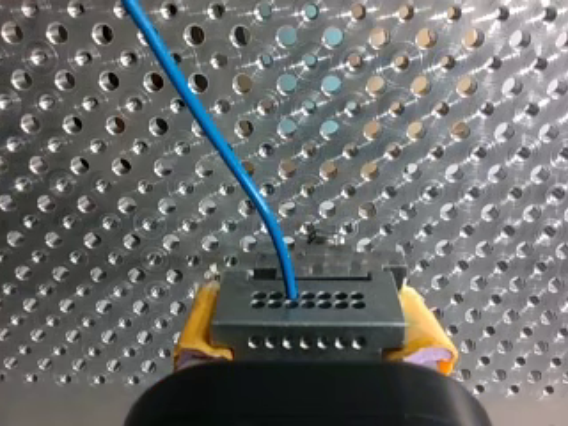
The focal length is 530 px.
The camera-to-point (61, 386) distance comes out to thirty-two centimetres.
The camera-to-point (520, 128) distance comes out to twenty-five centimetres.
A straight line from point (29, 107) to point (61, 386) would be seventeen centimetres long.
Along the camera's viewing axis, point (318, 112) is twenty-five centimetres out.
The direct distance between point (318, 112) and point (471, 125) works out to seven centimetres.
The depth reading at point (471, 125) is twenty-five centimetres.
